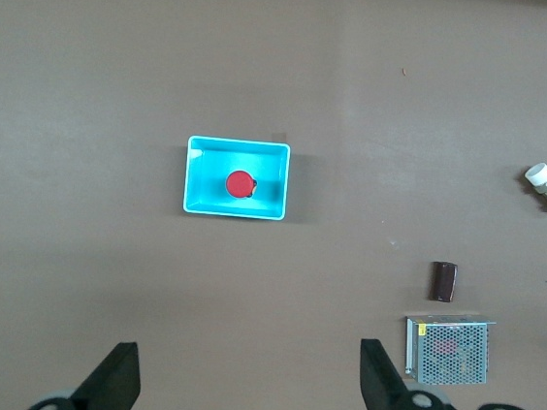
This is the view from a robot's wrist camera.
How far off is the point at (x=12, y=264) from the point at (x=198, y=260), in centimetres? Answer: 30.2cm
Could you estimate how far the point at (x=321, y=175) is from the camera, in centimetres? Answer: 60.4cm
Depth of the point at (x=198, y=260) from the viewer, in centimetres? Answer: 60.9cm
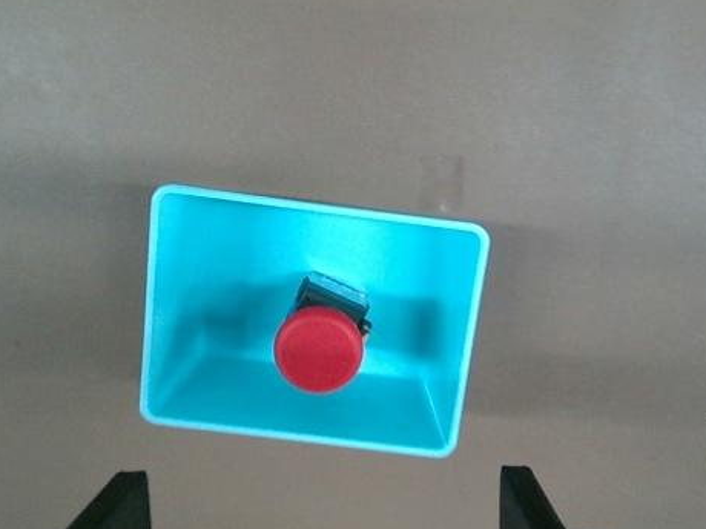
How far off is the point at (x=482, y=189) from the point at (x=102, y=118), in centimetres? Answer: 20.8cm
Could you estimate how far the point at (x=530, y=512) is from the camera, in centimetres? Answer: 12.4cm
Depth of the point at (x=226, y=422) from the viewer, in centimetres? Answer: 28.5cm
